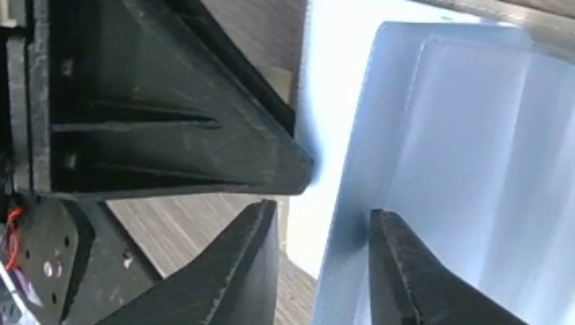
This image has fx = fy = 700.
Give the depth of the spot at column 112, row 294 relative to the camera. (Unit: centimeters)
The camera is 36.8 cm from the spot at column 112, row 294.

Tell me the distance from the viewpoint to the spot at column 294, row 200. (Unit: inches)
Depth: 9.4 in.

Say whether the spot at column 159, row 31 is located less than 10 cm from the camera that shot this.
No

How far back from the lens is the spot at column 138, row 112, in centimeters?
The spot at column 138, row 112 sits about 20.7 cm away.

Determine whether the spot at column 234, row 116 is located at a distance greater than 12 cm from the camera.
Yes

